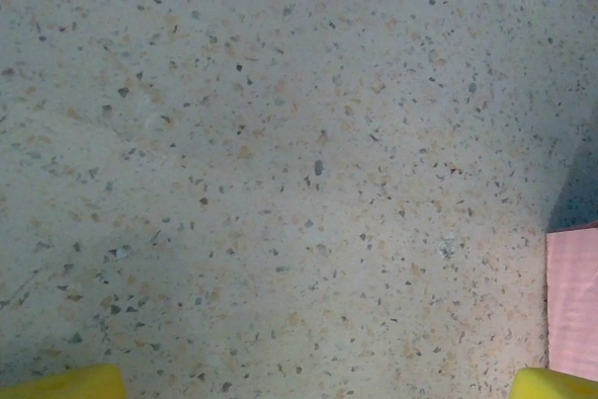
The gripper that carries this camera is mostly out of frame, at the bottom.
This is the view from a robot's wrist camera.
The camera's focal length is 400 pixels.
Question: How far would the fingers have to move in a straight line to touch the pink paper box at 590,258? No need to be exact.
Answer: Approx. 139mm

